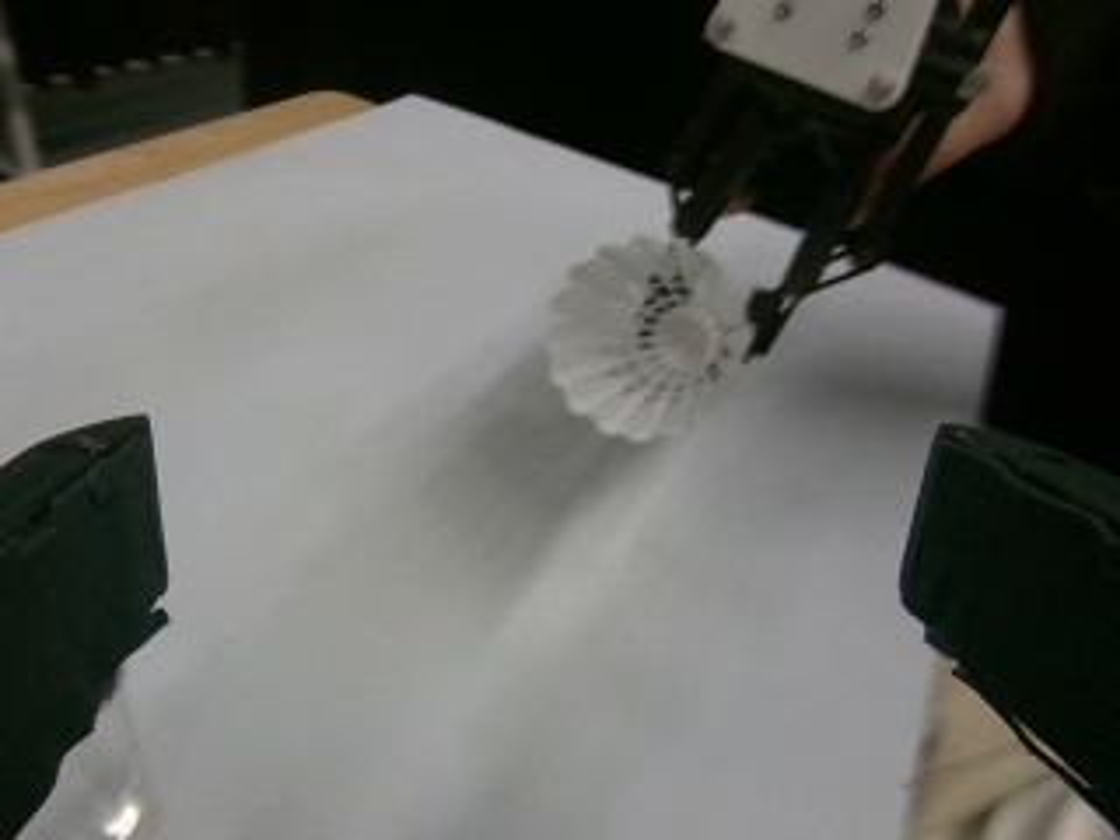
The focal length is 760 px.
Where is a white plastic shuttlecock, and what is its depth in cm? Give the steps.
Position in the image: (649, 330)
Edges: (590, 419), (701, 253)
Apparent span = √((701 - 590)² + (419 - 253)²) = 200 px
True span ≈ 6.4 cm
Distance = focal length · true span / apparent span = 760 · 6.4 / 200 = 24.3 cm
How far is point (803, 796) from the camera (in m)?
0.238
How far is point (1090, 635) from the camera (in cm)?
6.7
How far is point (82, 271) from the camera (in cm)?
40.5
